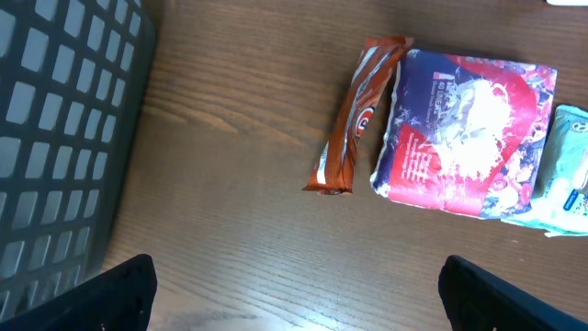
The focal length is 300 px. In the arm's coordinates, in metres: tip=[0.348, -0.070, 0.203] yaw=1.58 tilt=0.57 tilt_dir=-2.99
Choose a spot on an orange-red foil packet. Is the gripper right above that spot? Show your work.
Orange-red foil packet: pixel (332, 178)
Where the gripper would land: (314, 222)
Gap right in the picture ≈ 0.016 m
Gap up in the picture ≈ 0.042 m
Picture right, in the arm's axes = (cos(yaw), sin(yaw)) = (cos(1.58), sin(1.58)) = (-0.009, 1.000)
Picture up, in the arm's axes = (-sin(yaw), cos(yaw)) = (-1.000, -0.009)
Move = gap right × picture right + gap up × picture up = 0.016 × (-0.009, 1.000) + 0.042 × (-1.000, -0.009) = (-0.042, 0.016) m
New position = tip + move = (0.348, -0.070) + (-0.042, 0.016) = (0.306, -0.054) m
Length of the move = √((-0.042)² + 0.016²) = 0.045 m
Lined up (within 0.02 m)? 0.045 ≥ 0.02, so no
